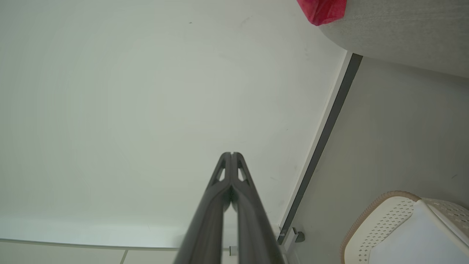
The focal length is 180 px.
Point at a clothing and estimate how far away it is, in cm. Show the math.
Pixel: (322, 11)
Opposite edges: (303, 13), (344, 13)
Size in the image = 344 - 303 = 41 px
Real size ~ 5.9 cm
Depth = focal length * real size / size in the image = 180 * 5.9 / 41 = 25.9 cm
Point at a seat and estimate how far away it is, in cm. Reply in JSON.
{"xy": [403, 33], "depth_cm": 18.5}
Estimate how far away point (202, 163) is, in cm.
81.6
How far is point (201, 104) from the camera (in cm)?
67.2
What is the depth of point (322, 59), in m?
0.610
